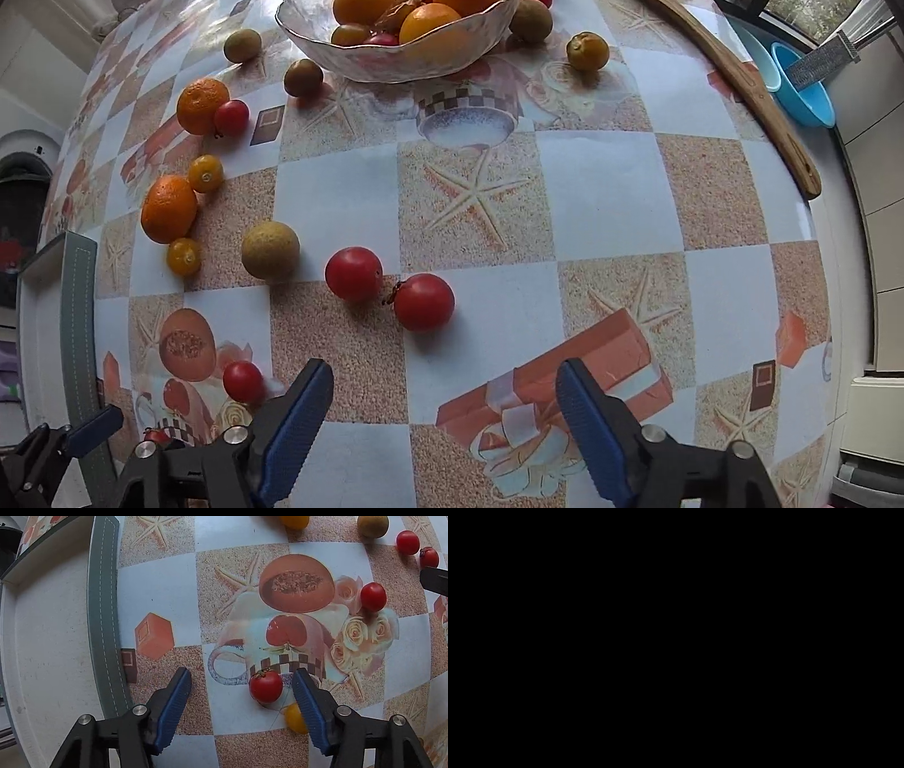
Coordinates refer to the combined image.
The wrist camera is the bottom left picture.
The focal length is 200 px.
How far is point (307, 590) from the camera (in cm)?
12.6
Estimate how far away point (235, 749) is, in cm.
11.7
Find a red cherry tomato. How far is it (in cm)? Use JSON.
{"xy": [266, 686], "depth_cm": 10.9}
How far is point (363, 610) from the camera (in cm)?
12.4
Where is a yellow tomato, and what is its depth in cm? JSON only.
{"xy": [293, 719], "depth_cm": 10.6}
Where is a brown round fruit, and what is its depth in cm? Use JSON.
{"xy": [371, 523], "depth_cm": 11.1}
